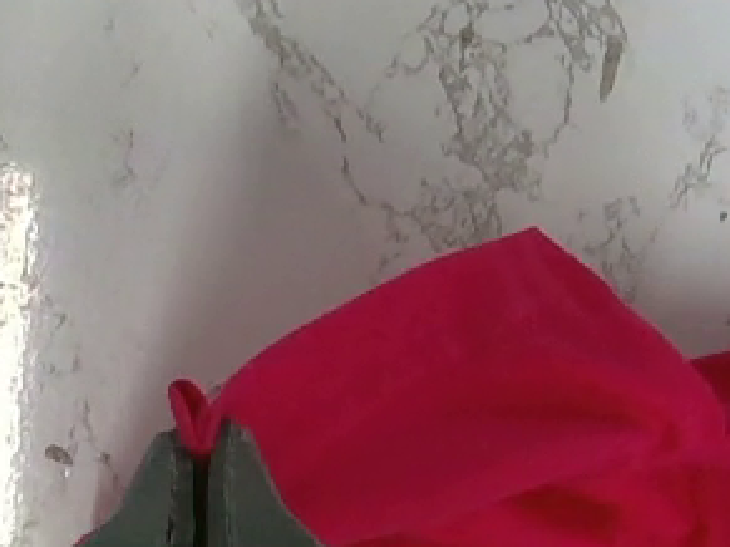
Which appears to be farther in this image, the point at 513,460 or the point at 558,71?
the point at 558,71

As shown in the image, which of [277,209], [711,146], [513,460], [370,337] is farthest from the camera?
[711,146]

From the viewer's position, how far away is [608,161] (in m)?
0.34

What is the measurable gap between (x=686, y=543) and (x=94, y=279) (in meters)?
0.22

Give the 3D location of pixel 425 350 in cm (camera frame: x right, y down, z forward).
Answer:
(1.6, 2.1, 27.8)

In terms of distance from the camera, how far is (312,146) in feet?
1.05

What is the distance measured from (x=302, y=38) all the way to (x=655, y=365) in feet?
0.48

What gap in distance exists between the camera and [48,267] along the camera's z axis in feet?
1.02

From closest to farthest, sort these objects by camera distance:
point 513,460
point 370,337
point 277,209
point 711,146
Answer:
point 370,337, point 513,460, point 277,209, point 711,146

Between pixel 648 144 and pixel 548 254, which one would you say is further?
pixel 648 144

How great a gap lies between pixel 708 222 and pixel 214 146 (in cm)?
16.7

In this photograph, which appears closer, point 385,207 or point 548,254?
point 548,254

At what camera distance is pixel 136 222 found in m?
0.31

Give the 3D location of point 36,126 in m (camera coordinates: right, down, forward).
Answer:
(-0.104, -0.047, 0.302)

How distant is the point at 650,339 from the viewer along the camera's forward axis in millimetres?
303

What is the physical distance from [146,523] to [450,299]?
19.3 cm

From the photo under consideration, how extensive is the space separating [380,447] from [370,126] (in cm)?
10.6

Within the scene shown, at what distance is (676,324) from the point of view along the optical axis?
1.161 feet

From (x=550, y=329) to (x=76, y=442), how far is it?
158 mm

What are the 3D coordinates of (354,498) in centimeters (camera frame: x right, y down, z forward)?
(-0.3, 6.4, 27.9)

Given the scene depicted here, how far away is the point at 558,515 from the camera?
0.32 m

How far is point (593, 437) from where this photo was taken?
303mm

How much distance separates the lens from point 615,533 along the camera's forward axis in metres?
0.33
